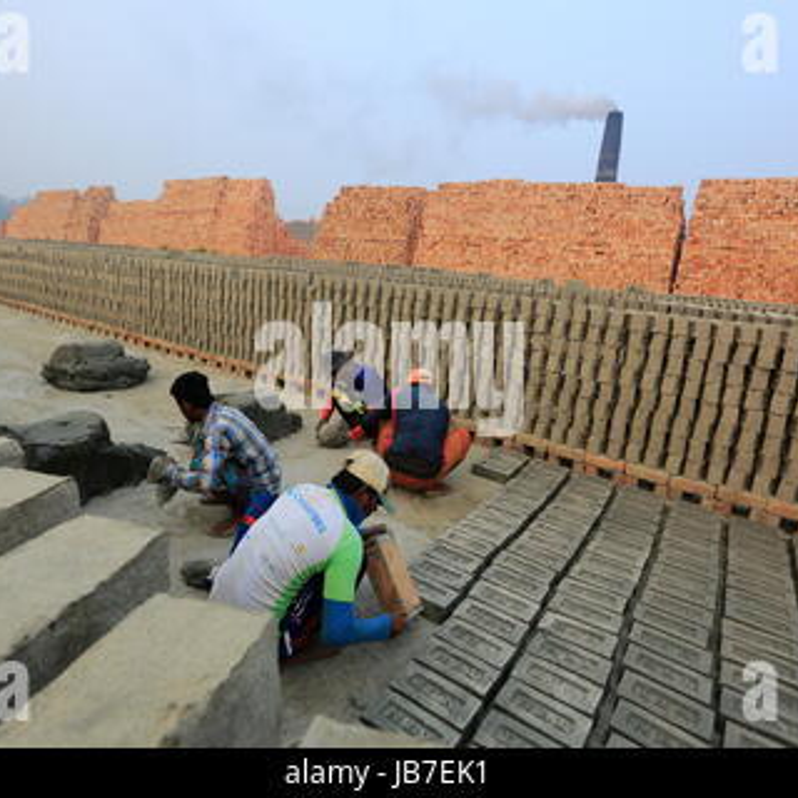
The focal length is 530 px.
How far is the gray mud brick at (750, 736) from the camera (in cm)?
232.1
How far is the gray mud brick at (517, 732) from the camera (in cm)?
228.3
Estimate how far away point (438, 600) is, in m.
3.186
